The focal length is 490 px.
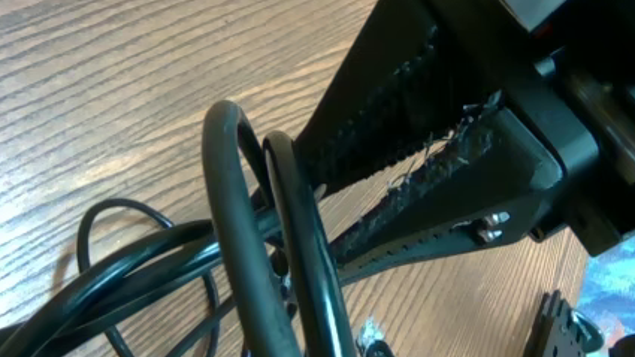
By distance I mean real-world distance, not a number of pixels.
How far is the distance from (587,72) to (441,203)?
0.156ft

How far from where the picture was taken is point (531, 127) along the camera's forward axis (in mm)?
107

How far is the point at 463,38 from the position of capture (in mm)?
117

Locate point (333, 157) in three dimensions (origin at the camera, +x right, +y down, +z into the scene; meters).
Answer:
(0.005, -0.006, 0.140)

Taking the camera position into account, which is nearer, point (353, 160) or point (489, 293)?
point (353, 160)

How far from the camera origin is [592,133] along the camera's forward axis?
0.109 metres

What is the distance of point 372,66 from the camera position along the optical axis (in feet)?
0.420

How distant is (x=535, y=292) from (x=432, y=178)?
501 mm

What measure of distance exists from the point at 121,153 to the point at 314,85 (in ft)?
0.638

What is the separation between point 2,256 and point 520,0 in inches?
10.44

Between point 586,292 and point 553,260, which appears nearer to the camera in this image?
point 553,260

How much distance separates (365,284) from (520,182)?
0.983 ft

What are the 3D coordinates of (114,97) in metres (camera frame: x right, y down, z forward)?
(-0.130, -0.052, 0.328)

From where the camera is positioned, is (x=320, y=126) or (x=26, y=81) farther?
(x=26, y=81)

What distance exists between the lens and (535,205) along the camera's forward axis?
11.7cm

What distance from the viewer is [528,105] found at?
108 millimetres

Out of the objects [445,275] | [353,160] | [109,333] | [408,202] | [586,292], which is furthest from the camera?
[586,292]

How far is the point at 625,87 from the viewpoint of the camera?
0.354ft

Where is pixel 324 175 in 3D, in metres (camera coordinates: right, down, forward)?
(0.003, -0.001, 0.145)

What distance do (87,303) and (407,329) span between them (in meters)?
0.330

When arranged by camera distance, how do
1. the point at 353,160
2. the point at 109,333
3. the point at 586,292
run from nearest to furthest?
the point at 353,160 < the point at 109,333 < the point at 586,292

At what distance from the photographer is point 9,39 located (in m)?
0.304

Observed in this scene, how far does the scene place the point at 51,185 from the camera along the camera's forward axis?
0.930 ft
